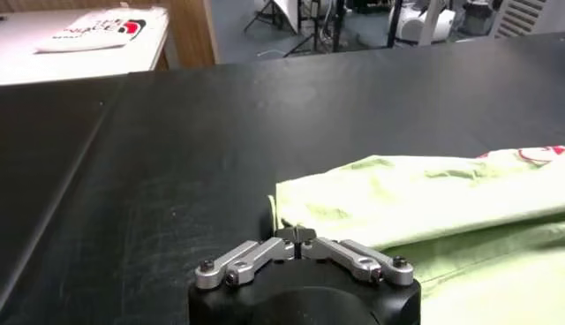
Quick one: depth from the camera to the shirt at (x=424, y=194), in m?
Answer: 0.285
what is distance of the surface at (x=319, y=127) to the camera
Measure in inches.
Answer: 16.4
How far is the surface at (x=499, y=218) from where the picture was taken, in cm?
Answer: 25.8
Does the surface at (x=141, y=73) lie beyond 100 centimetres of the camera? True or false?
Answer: false
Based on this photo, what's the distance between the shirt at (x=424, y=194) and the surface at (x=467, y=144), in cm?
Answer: 15.3
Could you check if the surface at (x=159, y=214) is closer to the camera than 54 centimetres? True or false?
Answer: true
